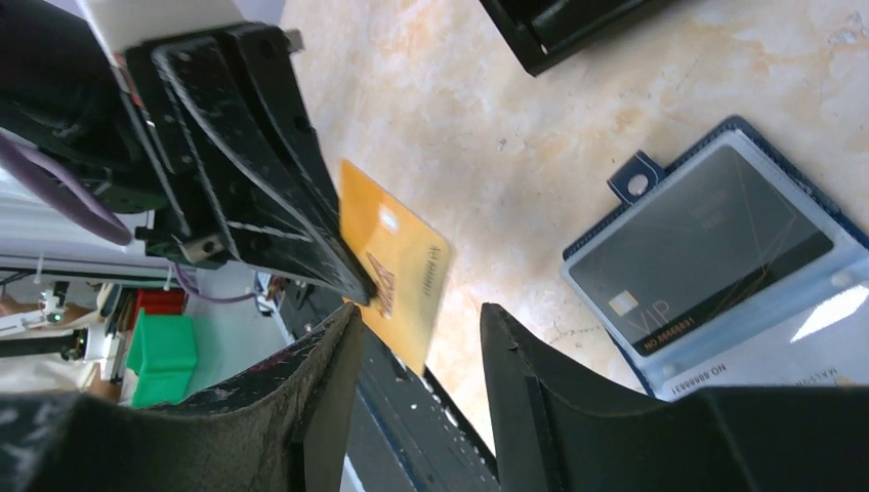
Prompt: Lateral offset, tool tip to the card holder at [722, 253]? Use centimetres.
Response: Right by 12 centimetres.

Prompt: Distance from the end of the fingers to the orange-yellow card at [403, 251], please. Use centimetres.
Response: 2 centimetres.

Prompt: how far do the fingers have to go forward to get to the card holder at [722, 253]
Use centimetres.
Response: 3 centimetres.

